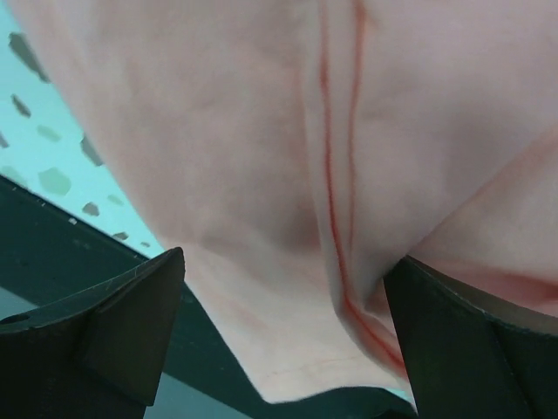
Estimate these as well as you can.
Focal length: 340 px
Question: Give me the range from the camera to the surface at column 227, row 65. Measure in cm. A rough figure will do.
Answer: 12 cm

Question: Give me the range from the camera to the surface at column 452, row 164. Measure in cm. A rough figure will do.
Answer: 12 cm

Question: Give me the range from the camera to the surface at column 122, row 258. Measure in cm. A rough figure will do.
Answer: 20 cm

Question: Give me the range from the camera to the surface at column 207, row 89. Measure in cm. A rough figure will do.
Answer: 13 cm

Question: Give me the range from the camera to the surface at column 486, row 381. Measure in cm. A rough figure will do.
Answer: 7 cm

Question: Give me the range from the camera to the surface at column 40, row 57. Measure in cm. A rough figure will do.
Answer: 13 cm

